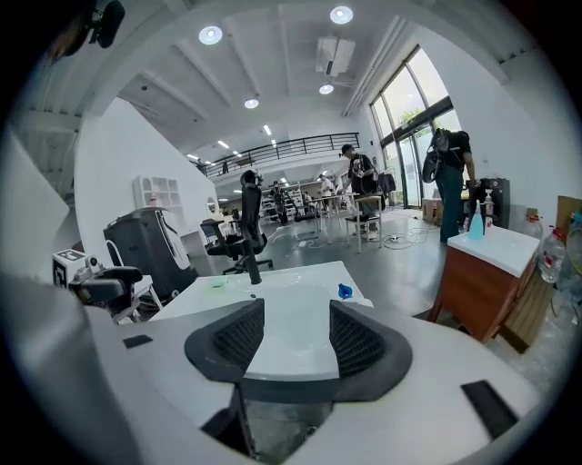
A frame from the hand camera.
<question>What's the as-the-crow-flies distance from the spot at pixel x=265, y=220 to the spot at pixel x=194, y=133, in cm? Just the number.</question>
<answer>555</answer>
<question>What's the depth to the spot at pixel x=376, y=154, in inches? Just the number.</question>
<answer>178</answer>
